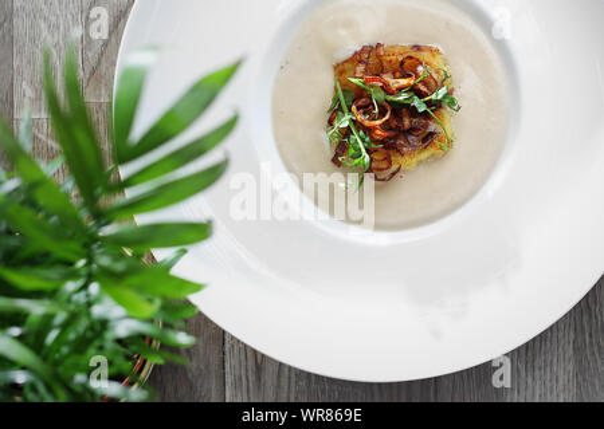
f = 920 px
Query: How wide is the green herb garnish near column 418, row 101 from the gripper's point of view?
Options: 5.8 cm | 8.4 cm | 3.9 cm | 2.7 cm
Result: 2.7 cm
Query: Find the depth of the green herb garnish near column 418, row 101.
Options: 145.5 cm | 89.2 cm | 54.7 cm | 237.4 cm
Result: 54.7 cm
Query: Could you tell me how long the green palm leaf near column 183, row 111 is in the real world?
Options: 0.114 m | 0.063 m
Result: 0.063 m
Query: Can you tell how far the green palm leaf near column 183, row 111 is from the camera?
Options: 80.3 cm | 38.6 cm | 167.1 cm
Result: 38.6 cm
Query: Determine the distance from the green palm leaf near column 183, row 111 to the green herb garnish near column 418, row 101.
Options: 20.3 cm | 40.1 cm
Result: 20.3 cm
